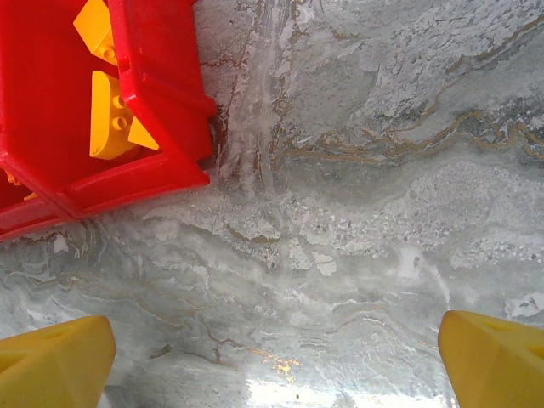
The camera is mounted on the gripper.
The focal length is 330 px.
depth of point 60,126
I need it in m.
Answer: 0.231 m
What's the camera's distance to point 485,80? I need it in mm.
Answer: 163 mm
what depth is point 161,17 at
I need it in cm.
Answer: 19.1 cm
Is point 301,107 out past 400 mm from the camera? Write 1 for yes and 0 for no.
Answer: 0
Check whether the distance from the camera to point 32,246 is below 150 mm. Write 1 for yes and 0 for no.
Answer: 0
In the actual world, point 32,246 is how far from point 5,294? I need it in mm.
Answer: 71 mm
